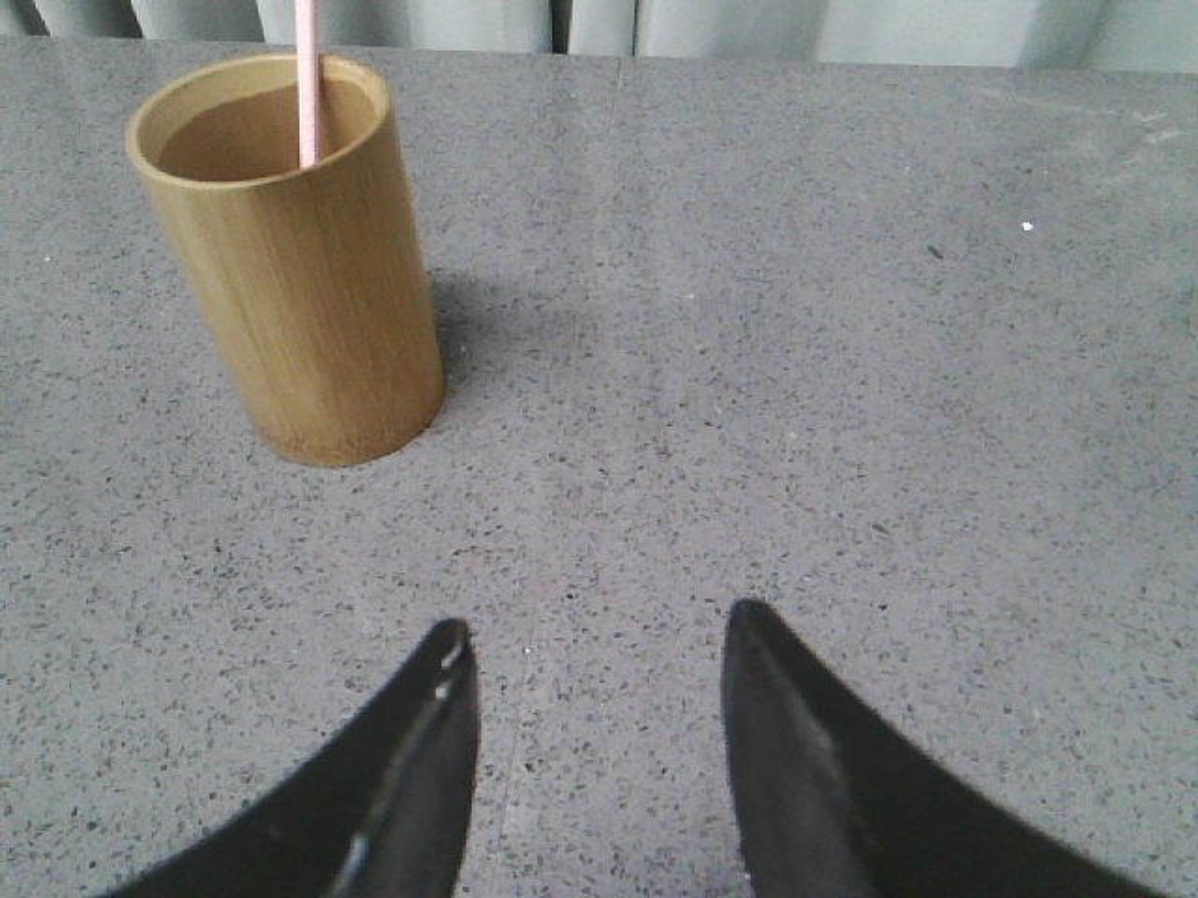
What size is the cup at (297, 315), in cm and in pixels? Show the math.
Actual size ≈ 14.5 cm
Edge pixels: (246, 59), (327, 465)
Size in the image = √((327 − 246)² + (465 − 59)²) = 414 px
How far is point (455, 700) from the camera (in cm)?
9.2
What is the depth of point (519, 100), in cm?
54.9
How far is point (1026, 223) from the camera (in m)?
0.46
